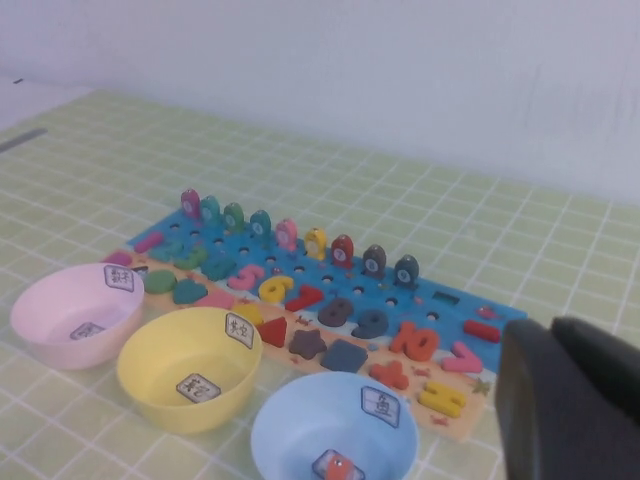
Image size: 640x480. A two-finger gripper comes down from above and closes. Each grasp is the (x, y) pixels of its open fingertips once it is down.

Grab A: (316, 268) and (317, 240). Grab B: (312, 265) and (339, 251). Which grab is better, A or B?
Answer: A

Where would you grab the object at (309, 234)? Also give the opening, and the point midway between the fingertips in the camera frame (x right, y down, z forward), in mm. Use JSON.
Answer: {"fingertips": [[303, 259], [329, 245]], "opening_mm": 41, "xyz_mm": [5, 7, 696]}

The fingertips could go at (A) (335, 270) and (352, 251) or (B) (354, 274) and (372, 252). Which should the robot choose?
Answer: A

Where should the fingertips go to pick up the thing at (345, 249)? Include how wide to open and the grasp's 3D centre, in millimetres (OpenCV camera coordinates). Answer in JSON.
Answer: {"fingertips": [[331, 272], [357, 249]], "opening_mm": 53, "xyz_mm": [37, 16, 679]}

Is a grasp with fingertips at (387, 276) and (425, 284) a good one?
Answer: Yes

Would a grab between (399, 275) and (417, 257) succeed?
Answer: No

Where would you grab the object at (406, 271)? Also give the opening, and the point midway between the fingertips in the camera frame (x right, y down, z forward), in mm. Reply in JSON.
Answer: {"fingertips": [[391, 293], [422, 271]], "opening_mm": 52, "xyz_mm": [101, 38, 640]}

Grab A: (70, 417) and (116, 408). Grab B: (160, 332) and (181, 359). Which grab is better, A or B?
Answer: B

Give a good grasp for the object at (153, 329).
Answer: [[110, 399], [154, 388]]

